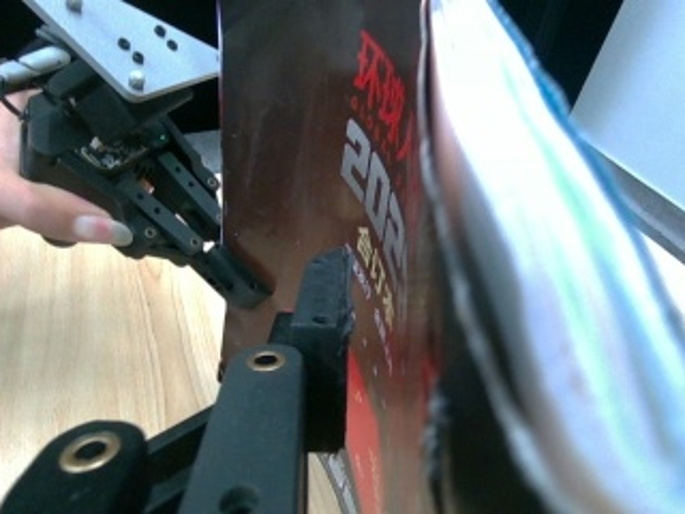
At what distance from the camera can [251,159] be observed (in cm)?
19.9

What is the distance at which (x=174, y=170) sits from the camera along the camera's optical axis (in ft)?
0.812

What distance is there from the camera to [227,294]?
247 mm

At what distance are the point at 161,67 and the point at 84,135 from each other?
1.90 inches

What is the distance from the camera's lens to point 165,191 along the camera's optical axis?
0.254 metres

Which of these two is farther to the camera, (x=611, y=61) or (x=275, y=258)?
(x=611, y=61)

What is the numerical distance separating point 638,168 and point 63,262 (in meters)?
1.681

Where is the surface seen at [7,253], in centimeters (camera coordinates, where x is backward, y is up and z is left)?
(-41.0, 0.3, 29.2)

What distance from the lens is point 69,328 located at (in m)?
0.356

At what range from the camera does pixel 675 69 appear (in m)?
1.331

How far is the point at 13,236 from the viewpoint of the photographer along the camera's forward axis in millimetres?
427

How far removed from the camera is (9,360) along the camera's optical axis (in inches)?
13.12

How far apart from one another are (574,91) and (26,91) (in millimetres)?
1599

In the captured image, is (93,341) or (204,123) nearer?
(93,341)

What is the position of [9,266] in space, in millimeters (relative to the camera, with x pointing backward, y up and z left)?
(-399, -8, 282)

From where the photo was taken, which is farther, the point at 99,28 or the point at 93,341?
the point at 93,341

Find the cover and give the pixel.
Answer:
(309, 129)

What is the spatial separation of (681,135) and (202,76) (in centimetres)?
160.6
